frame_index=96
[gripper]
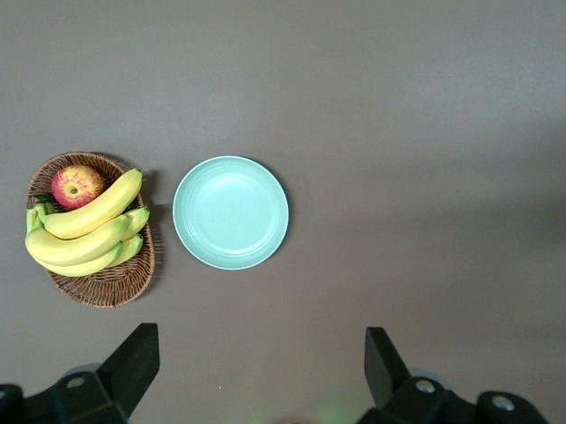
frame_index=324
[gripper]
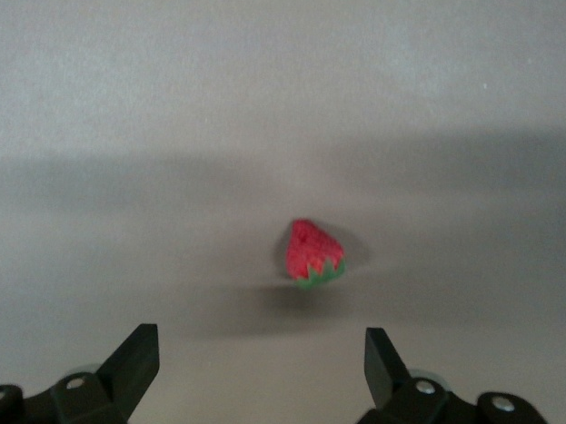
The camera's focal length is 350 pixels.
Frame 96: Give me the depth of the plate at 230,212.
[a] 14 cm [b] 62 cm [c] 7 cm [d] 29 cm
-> b
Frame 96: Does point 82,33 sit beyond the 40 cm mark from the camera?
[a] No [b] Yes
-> b
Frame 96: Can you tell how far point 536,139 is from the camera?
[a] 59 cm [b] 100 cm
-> a
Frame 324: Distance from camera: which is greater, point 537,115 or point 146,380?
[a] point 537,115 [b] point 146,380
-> a
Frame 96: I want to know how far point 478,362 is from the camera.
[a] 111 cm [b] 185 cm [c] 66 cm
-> c
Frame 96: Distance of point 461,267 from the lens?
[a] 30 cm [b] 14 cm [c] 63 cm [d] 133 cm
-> c
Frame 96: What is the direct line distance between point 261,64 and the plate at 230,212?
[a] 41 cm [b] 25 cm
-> b
